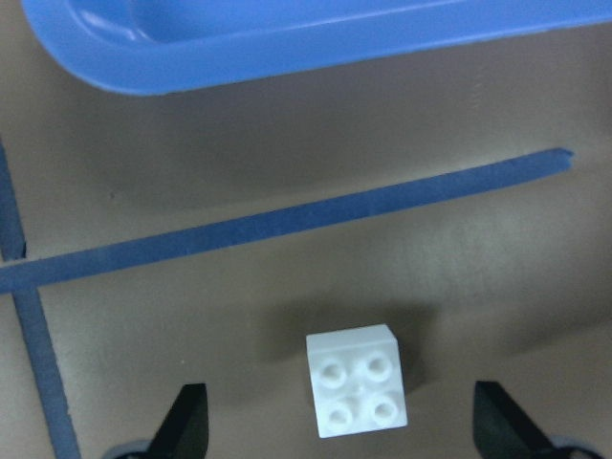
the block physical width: 3.2 cm
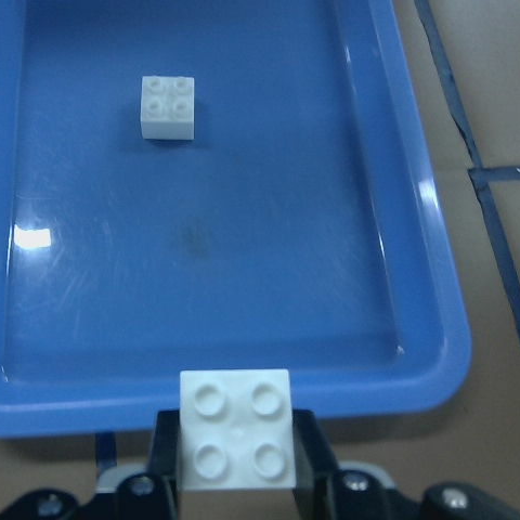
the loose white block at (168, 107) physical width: 3.1 cm
